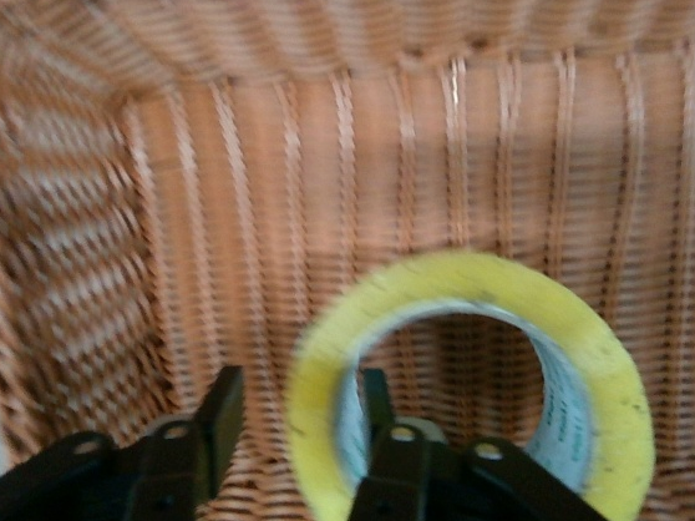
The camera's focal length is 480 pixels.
Only counting the approach direction, the brown basket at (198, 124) is forward of the fingertip plane by 4.8 centimetres.
For the jaws to reach the tape, they need to travel 9.5 centimetres right, 0.4 centimetres down and 1.1 centimetres back.
The brown basket lies to the gripper's left.
